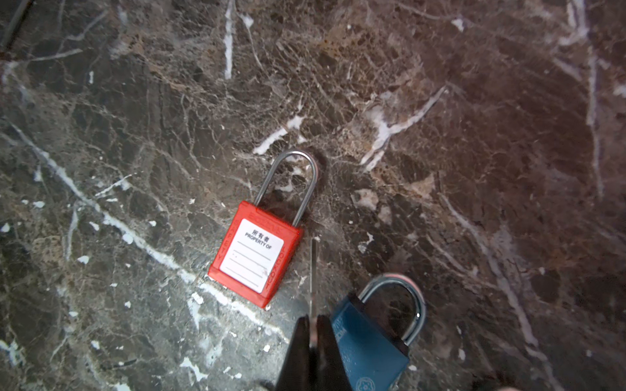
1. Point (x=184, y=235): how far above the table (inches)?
0.0 inches.
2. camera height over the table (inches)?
5.6 inches.
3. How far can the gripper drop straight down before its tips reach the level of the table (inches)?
1.8 inches.
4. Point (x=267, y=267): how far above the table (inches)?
0.8 inches.
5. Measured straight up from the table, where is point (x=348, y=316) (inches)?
0.6 inches.
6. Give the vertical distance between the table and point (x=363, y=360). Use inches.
0.6 inches.
